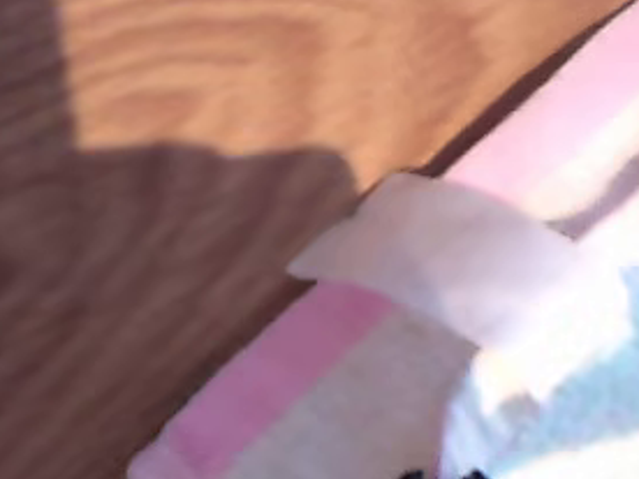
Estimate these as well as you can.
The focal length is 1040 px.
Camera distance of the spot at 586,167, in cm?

18.6

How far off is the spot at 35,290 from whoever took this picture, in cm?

16.7

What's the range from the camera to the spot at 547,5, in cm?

19.1

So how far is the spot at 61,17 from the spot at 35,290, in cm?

4.3

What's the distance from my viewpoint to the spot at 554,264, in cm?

15.8

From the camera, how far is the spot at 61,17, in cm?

17.0

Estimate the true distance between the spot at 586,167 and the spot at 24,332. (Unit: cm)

10.0

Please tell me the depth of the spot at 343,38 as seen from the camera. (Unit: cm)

18.1

